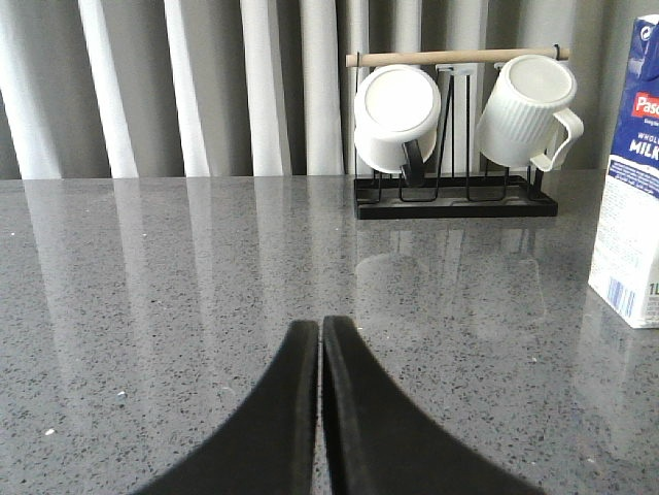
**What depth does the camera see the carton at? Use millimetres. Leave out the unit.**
362

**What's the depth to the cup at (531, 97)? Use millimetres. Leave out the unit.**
502

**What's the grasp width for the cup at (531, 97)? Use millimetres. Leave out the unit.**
97

